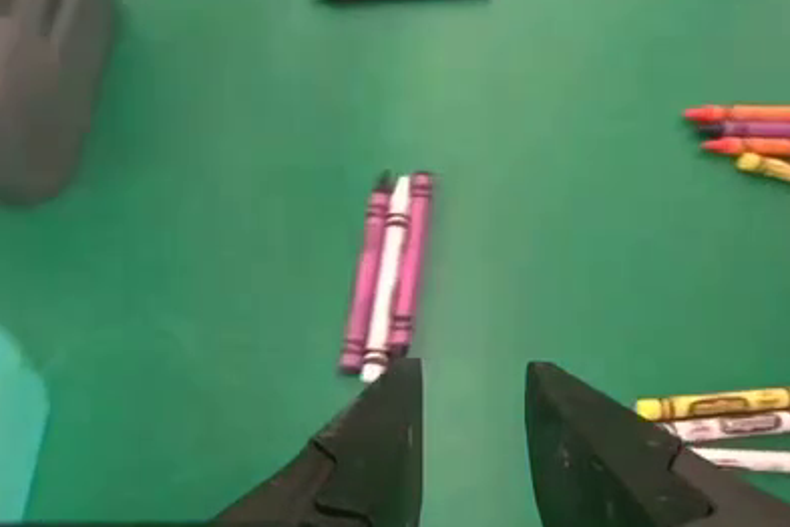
Operator: To get the red crayon at (378, 200) sliding toward the orange-red crayon at (704, 115), which side of it do I hit, left or right, camera view?
Robot: left
Operator: If you cut the photo in half but wanted to keep the orange-red crayon at (704, 115), which half would you keep, left or right?
Robot: right
Operator: If this photo were flipped upside down, would the red crayon at (378, 200) appear above the orange-red crayon at (704, 115)?
Robot: yes
Operator: To crop the orange-red crayon at (704, 115) out of the photo while keeping the red crayon at (378, 200), which edge should you trim from: top or bottom?
Robot: top
